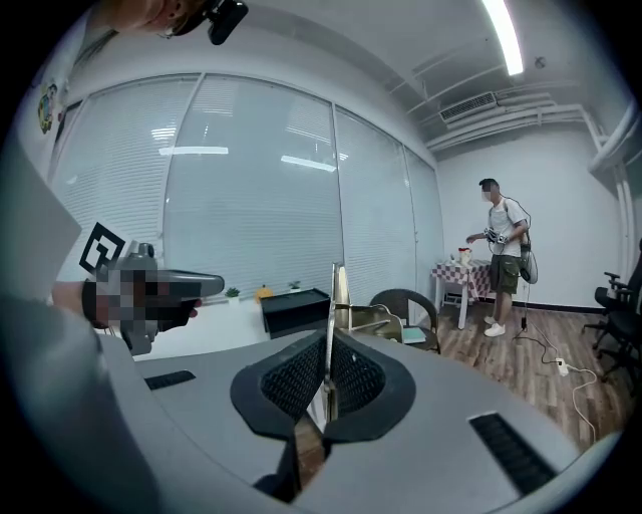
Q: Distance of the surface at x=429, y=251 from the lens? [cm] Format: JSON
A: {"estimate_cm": 177.5}
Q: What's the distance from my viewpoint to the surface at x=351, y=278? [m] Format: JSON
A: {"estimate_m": 1.098}
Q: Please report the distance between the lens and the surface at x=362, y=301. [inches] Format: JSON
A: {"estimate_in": 45.6}
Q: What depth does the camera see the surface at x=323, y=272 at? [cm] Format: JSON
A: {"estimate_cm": 98.7}
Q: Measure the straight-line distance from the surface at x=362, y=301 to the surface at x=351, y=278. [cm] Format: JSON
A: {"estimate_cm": 23.2}
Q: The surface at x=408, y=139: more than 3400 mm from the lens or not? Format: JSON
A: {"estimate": false}
